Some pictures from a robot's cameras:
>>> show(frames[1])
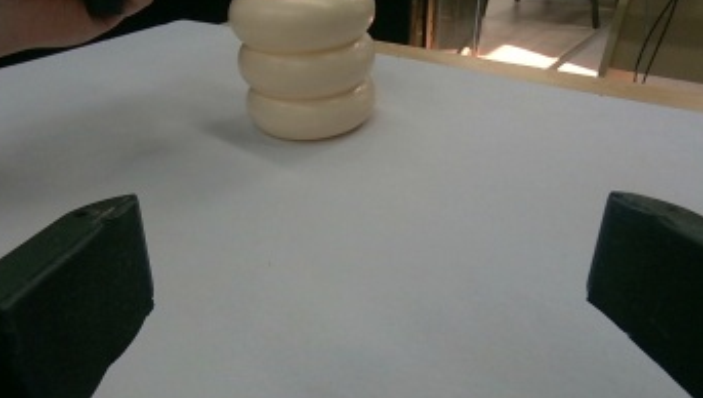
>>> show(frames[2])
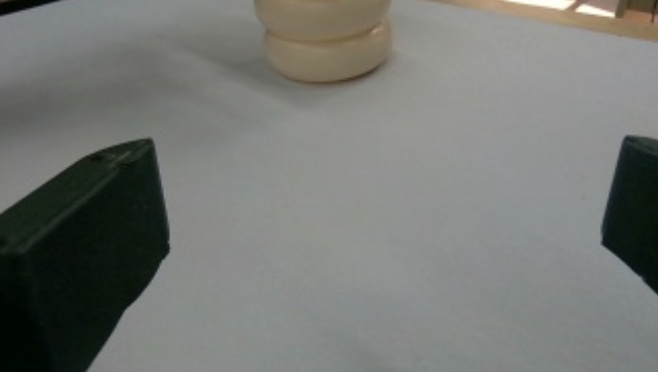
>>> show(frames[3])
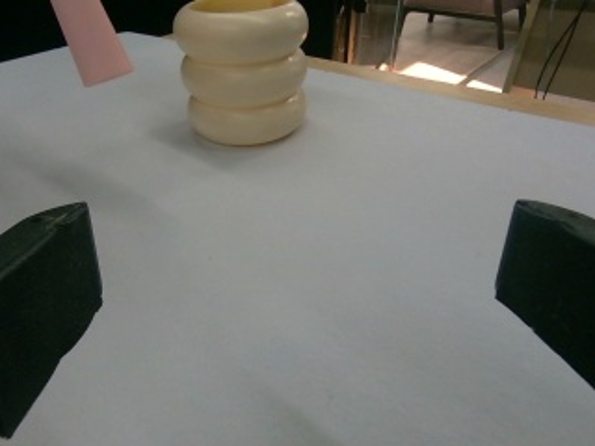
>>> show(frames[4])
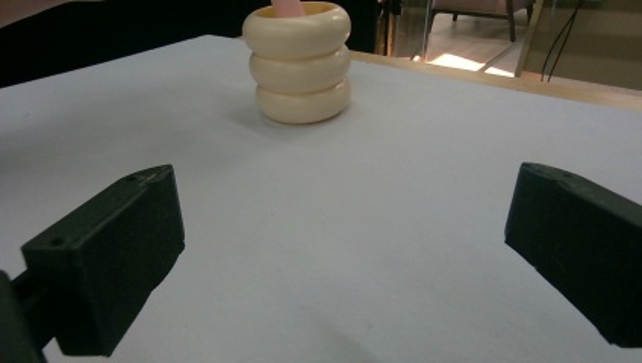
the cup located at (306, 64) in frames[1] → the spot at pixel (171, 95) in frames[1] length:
0.198 m.
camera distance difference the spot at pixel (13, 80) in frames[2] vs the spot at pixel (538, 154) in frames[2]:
0.149 m.
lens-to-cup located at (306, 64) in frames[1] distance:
0.302 m.
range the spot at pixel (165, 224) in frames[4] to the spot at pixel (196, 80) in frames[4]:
0.435 m.
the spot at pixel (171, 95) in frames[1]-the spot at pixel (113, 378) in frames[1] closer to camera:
The spot at pixel (113, 378) in frames[1].
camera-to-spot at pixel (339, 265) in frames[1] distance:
0.225 m.
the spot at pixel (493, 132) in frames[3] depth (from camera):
0.348 m.
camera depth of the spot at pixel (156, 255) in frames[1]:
0.239 m.
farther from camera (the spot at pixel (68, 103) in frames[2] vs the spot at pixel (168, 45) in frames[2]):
The spot at pixel (168, 45) in frames[2].
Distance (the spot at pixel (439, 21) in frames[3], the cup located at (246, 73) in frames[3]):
4.107 m.
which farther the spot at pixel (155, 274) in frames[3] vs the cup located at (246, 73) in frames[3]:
The cup located at (246, 73) in frames[3].
